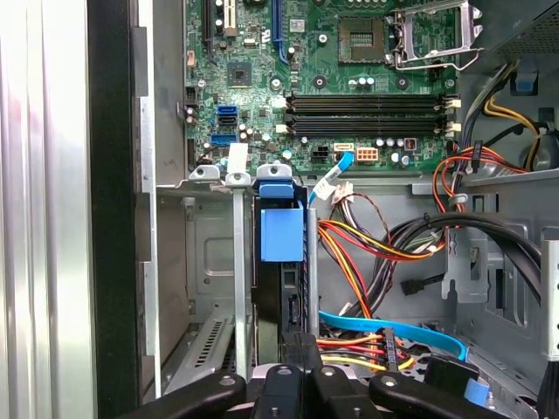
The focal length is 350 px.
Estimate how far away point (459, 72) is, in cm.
32.1
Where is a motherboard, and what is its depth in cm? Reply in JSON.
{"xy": [295, 78], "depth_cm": 30.7}
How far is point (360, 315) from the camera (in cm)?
25.8
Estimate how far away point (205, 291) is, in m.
0.32
